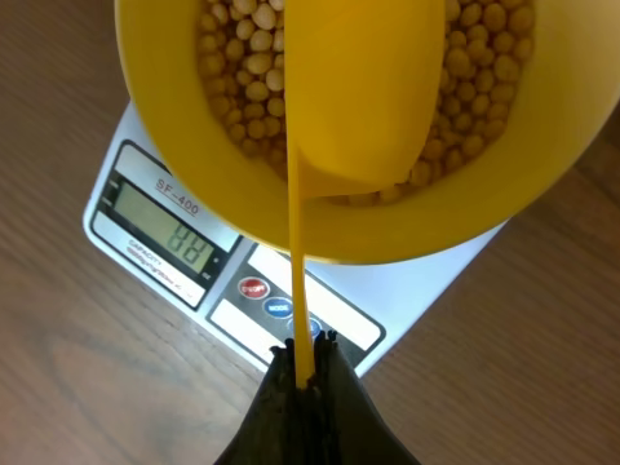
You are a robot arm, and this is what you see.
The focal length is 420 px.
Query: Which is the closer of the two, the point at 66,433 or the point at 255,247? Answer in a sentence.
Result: Pretty sure it's the point at 255,247.
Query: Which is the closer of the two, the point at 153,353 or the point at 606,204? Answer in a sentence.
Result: Pretty sure it's the point at 606,204.
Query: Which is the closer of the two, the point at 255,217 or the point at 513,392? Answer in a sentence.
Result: Pretty sure it's the point at 255,217.
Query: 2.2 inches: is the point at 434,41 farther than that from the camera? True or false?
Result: True
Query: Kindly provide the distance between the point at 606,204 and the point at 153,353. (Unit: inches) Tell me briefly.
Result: 9.0 inches
